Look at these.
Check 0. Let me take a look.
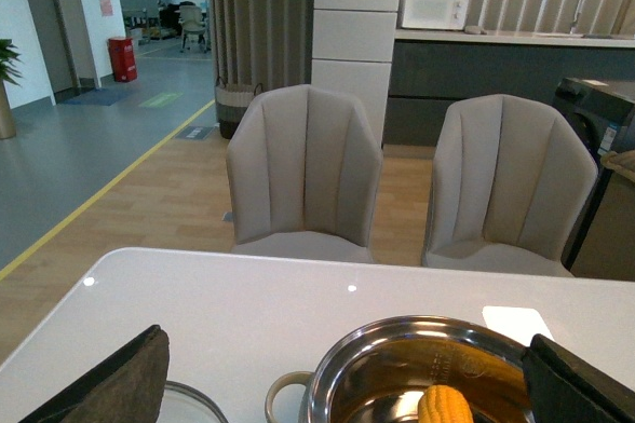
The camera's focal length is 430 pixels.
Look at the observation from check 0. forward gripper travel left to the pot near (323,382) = 0.19 metres.
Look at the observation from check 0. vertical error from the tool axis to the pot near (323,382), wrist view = Down by 0.22 metres.
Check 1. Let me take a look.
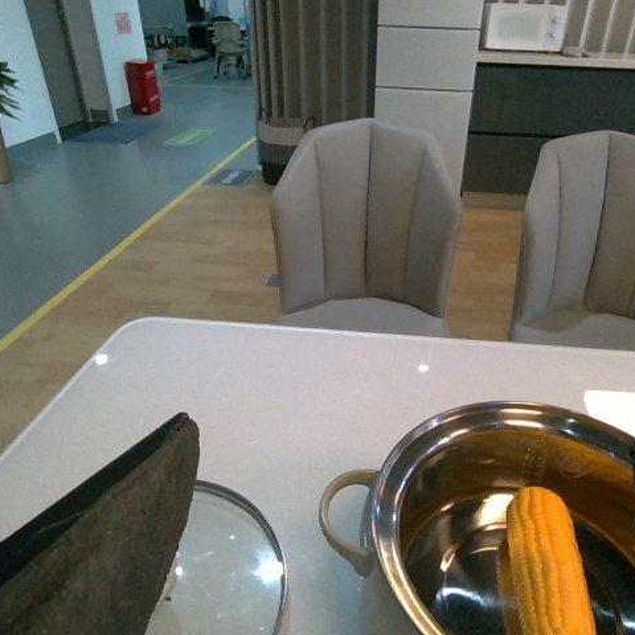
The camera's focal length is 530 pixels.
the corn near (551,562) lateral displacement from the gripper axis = Right by 0.11 metres.
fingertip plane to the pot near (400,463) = 0.21 metres.
